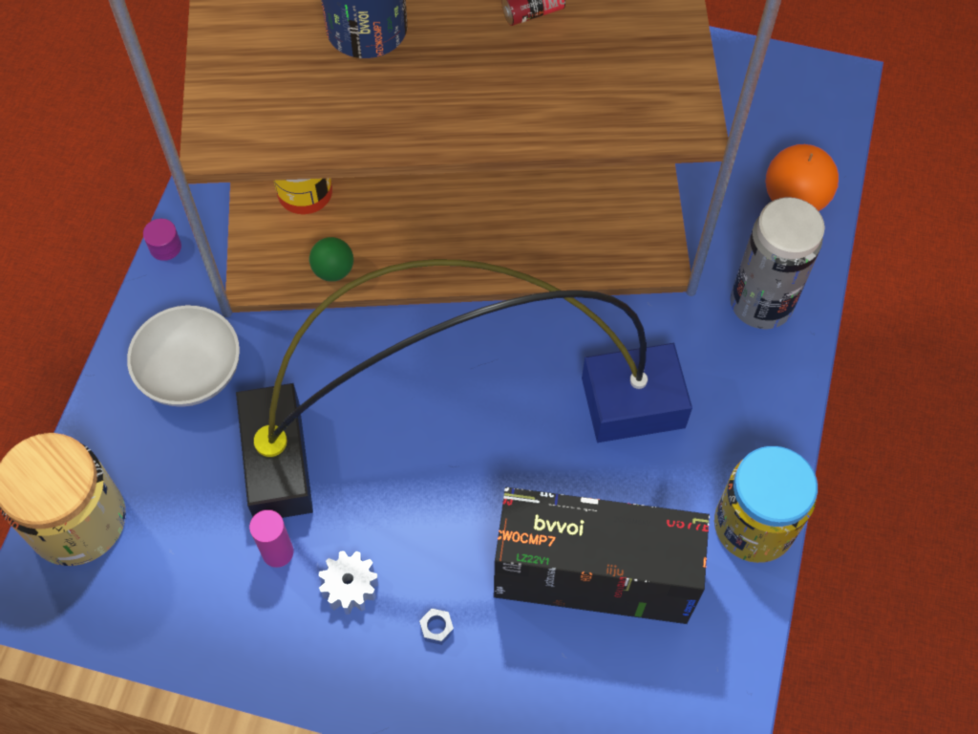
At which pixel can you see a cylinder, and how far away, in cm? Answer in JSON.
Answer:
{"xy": [271, 538], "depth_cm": 109.3}

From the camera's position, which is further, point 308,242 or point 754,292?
point 308,242

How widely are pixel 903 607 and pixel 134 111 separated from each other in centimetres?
157.7

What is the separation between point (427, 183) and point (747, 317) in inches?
13.70

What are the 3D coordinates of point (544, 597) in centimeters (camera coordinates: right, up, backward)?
(4.8, -19.8, -111.9)

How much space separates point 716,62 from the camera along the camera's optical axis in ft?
4.631

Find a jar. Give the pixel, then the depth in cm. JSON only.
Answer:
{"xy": [765, 504], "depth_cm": 107.1}

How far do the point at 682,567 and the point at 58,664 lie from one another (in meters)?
0.481

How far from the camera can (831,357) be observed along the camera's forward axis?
4.099 feet

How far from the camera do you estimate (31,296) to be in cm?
220.6

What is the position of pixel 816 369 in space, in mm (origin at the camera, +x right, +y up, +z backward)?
(312, -2, -1244)

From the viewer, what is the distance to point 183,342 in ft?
4.096

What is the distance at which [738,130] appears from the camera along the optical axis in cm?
104.3

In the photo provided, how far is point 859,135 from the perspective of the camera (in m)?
1.369

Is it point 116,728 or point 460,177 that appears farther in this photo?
point 460,177

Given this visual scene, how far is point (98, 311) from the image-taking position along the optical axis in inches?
86.40

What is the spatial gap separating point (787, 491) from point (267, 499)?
442 millimetres

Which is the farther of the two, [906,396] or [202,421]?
[906,396]

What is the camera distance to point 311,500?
46.36 inches
